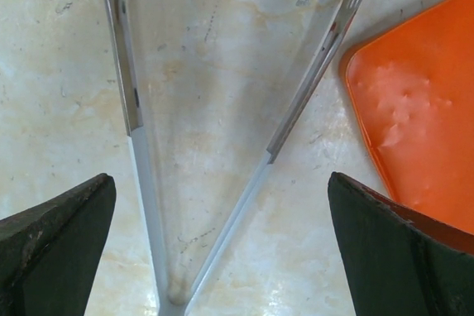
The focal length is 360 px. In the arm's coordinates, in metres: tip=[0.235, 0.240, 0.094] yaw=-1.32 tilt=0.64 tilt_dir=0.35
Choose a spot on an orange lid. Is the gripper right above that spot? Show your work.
Orange lid: pixel (463, 83)
Spot straight below the gripper: (233, 134)
Offset right in the image ~ 0.135 m
Offset up in the image ~ 0.035 m
Image right, in the arm's axes = (cos(yaw), sin(yaw)) = (cos(-1.32), sin(-1.32)) = (0.248, -0.969)
Image up, in the arm's axes = (-sin(yaw), cos(yaw)) = (0.969, 0.248)
Move = offset right * image right + offset up * image up = 0.135 * (0.248, -0.969) + 0.035 * (0.969, 0.248) = (0.067, -0.122) m
Goal = tip + move = (0.235, 0.240) + (0.067, -0.122) = (0.302, 0.118) m
Length of the move = sqrt(0.067**2 + (-0.122)**2) = 0.139 m
Lined up (within 0.02 m)? 0.139 >= 0.02, so no
